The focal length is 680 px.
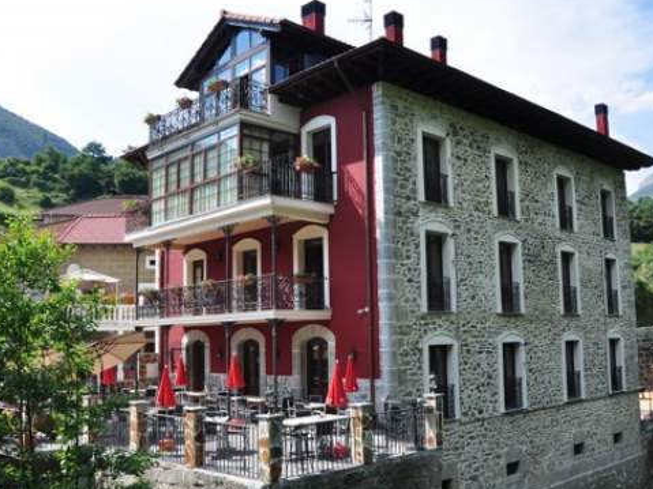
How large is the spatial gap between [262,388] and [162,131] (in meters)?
7.93

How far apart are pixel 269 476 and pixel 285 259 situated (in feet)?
25.0

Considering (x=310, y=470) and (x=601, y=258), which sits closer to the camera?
(x=310, y=470)

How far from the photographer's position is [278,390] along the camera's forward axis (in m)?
17.3

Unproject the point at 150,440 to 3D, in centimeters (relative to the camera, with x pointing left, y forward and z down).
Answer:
(362, 1409, 405)

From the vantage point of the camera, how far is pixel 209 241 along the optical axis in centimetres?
2051

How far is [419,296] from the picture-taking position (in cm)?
1567

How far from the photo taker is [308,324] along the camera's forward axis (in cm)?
1672

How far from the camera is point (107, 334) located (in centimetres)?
2219

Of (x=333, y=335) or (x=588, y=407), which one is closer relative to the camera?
(x=333, y=335)

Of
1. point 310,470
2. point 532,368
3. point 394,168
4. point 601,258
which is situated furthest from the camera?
point 601,258

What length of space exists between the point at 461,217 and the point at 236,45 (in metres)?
7.76

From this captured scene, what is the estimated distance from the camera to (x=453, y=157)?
17.1 m

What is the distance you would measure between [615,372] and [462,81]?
39.6 ft

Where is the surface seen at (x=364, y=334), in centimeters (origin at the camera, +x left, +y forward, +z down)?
(-86, 1524, 203)

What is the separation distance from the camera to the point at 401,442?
1388 cm

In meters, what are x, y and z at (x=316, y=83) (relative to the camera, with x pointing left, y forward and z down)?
(0.23, 16.43, -3.89)

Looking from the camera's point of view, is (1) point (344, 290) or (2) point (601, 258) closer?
(1) point (344, 290)

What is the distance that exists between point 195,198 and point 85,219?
804 inches

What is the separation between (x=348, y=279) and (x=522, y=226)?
6258 millimetres

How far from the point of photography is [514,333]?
1820 cm

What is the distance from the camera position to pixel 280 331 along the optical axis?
17717 mm

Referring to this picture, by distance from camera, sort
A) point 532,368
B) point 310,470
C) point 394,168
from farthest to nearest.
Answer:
1. point 532,368
2. point 394,168
3. point 310,470
